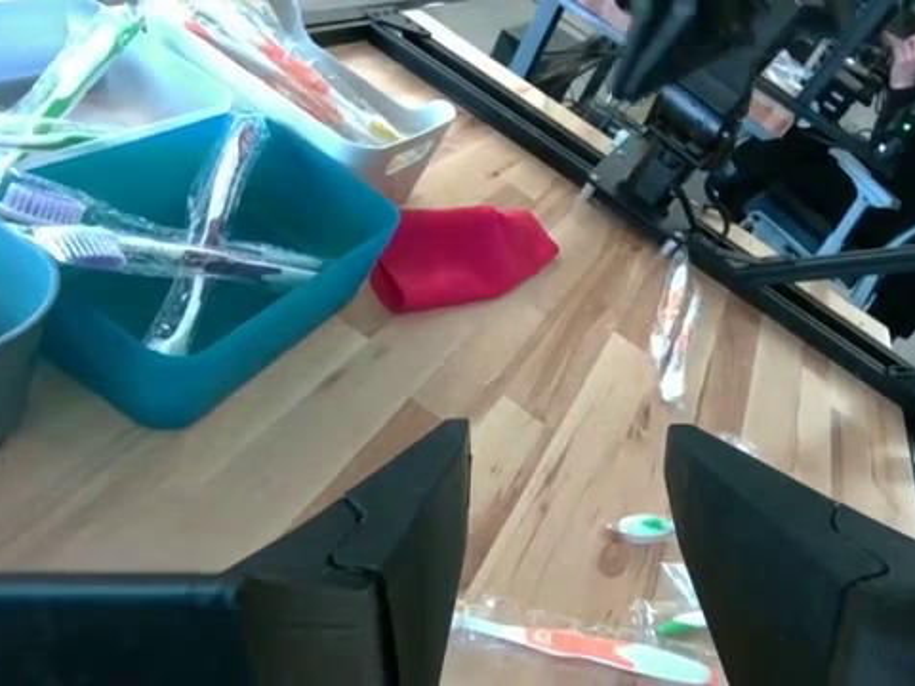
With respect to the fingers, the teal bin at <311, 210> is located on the left.
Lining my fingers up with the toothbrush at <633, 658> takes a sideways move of 5.4 centimetres right.
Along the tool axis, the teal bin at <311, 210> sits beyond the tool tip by 31.2 centimetres.
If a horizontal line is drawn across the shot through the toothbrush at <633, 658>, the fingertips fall above it.
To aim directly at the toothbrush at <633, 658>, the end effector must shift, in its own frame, down.
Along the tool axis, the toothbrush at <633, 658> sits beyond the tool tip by 15.0 centimetres.
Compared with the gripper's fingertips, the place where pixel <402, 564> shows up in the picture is lower.
